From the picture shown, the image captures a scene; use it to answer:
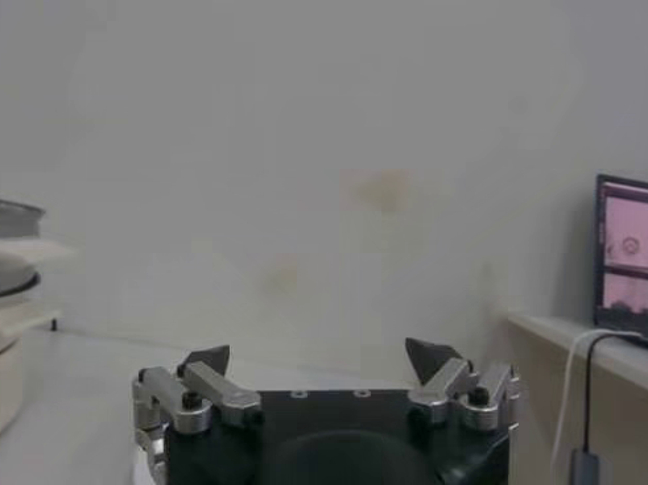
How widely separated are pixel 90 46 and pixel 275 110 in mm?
325

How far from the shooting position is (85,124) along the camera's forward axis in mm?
710

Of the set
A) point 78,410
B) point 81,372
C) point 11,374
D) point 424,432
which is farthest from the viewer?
point 81,372

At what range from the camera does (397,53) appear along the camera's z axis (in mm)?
748

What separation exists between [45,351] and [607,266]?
35.41 inches

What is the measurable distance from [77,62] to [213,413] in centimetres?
76.1

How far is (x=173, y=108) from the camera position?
72.1cm

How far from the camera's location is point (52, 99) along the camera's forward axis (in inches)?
27.73

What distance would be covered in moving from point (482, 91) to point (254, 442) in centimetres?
76.5

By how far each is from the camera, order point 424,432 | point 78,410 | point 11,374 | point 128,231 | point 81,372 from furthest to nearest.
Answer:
point 128,231 → point 81,372 → point 78,410 → point 11,374 → point 424,432

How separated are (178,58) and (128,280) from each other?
1.254ft

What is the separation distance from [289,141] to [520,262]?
0.459 meters

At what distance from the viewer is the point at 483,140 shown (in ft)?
2.528

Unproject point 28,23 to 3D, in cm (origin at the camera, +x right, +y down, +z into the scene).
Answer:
(-49.2, -36.6, 69.7)

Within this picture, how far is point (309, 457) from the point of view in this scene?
12.8 centimetres

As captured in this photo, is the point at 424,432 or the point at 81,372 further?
the point at 81,372

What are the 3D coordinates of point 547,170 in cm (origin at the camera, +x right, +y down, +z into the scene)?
(39.1, -12.6, 78.6)

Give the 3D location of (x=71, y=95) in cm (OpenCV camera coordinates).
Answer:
(-42.3, -24.7, 70.7)

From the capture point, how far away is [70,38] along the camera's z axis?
2.306 ft

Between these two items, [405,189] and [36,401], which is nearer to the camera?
[36,401]

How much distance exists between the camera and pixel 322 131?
0.743 m

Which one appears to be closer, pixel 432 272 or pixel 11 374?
pixel 11 374

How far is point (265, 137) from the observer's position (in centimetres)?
73.5
